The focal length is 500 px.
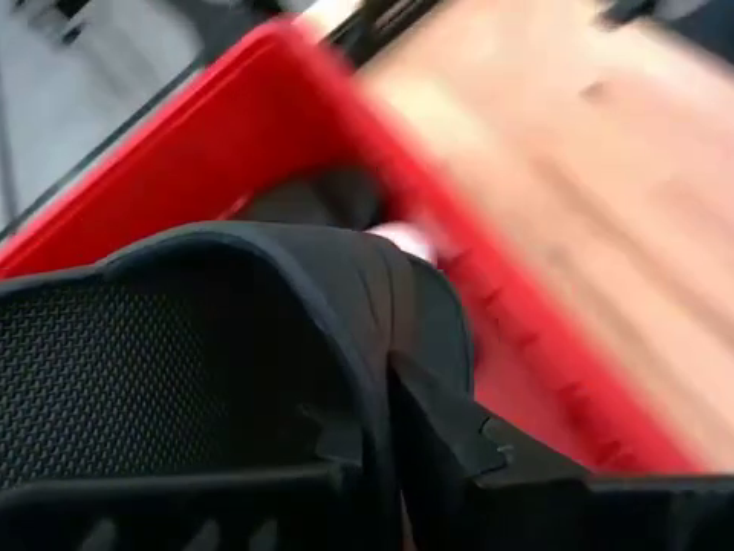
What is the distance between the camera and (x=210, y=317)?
10.9 centimetres

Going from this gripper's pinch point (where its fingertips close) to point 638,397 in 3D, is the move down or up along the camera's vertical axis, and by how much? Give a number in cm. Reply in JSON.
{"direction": "down", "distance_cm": 3.4}

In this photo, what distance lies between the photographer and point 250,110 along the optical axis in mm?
500

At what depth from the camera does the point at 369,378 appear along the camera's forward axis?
8.6cm

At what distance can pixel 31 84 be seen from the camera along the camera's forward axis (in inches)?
114.77

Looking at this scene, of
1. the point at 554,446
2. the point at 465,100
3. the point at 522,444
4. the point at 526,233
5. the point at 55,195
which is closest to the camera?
the point at 522,444

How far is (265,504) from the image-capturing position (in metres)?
0.034

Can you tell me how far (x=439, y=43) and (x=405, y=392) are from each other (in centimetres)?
66.2

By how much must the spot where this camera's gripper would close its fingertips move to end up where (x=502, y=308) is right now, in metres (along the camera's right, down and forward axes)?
(0.071, -0.002, 0.166)

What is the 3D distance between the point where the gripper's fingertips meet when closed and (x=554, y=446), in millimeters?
355

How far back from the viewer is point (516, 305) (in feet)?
0.885

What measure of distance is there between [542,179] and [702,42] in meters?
0.208

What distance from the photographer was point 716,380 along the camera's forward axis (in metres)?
0.391

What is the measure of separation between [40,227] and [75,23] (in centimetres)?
331.2

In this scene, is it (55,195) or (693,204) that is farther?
(55,195)

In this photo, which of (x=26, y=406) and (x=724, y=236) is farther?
(x=724, y=236)

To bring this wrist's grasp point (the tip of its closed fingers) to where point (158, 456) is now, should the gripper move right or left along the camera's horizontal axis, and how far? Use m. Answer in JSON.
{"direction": "left", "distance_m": 0.047}

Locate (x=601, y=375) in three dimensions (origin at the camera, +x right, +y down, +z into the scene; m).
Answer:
(0.108, 0.047, 0.236)

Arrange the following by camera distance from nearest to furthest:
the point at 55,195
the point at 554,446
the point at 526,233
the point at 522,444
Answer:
the point at 522,444
the point at 554,446
the point at 526,233
the point at 55,195

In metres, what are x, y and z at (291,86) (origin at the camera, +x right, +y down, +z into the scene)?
(-0.077, -0.189, 0.493)

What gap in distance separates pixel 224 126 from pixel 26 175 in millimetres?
2696

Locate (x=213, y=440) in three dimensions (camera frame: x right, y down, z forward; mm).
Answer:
(-35, 37, 108)

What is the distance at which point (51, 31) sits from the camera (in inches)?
121.06

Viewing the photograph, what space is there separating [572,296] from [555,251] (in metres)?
0.049

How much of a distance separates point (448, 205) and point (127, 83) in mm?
2739

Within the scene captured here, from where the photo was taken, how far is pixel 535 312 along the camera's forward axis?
262mm
